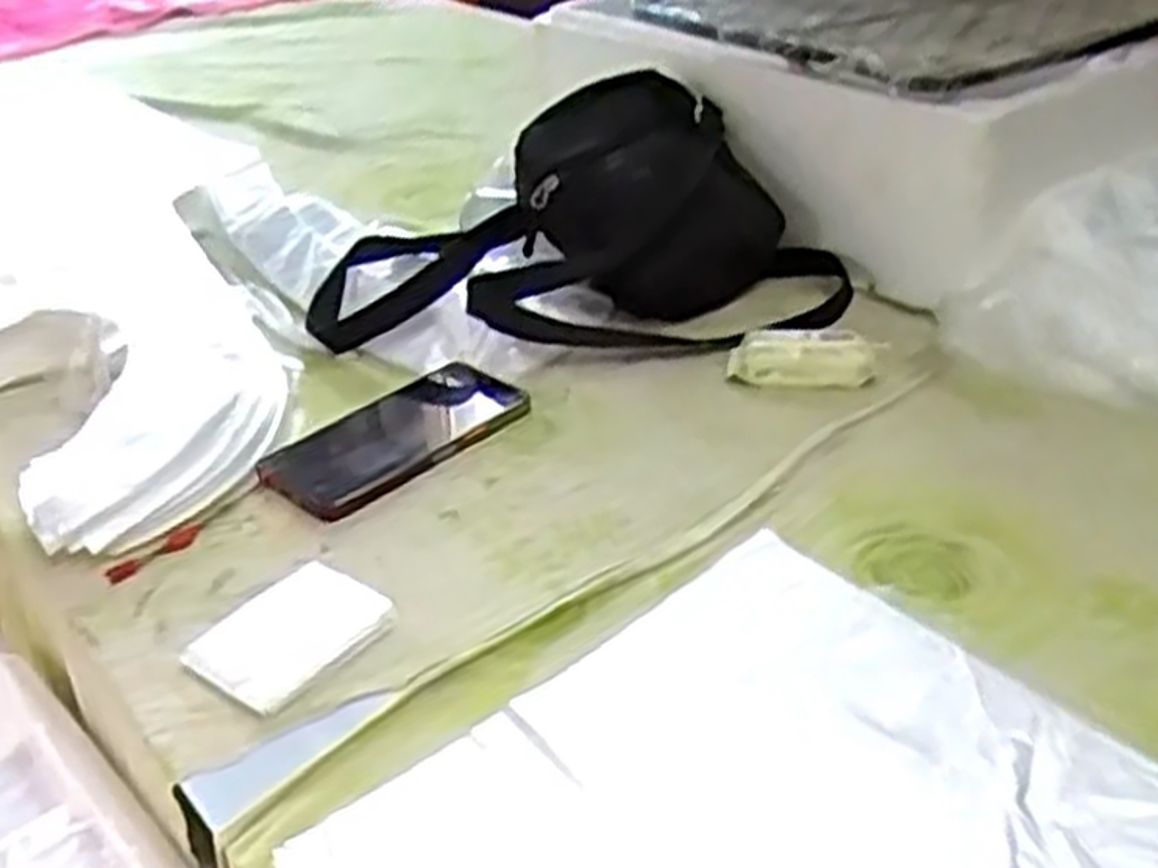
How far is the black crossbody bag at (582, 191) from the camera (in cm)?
86.0
